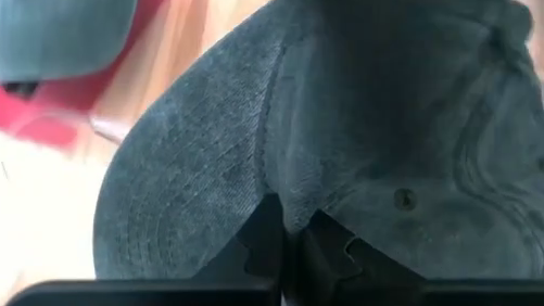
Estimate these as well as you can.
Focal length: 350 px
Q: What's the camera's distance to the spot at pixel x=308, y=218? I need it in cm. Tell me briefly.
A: The spot at pixel x=308, y=218 sits about 8.7 cm away.
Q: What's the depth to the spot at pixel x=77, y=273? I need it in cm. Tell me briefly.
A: Roughly 29.2 cm.
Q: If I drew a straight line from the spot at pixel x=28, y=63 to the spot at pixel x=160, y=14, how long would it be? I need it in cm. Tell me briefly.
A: roughly 13.9 cm
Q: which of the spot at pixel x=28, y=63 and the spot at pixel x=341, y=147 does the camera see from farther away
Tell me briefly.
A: The spot at pixel x=28, y=63 is further away.
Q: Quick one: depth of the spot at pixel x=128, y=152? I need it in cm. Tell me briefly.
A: Estimated at 10.3 cm.
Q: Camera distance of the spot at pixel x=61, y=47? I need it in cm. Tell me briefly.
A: I'd estimate 29.4 cm.
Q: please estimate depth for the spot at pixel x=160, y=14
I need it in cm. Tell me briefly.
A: Around 37.0 cm.
